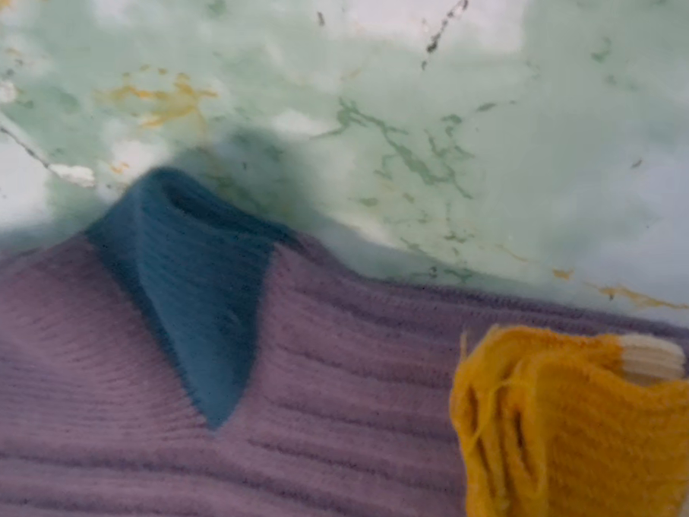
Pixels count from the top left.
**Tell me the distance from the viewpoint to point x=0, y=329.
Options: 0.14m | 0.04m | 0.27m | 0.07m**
0.14m

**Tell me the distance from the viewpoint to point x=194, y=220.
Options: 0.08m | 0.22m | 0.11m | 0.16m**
0.11m

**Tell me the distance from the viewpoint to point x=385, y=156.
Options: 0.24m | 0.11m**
0.11m

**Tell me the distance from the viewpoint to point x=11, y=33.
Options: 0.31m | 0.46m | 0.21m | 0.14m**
0.14m

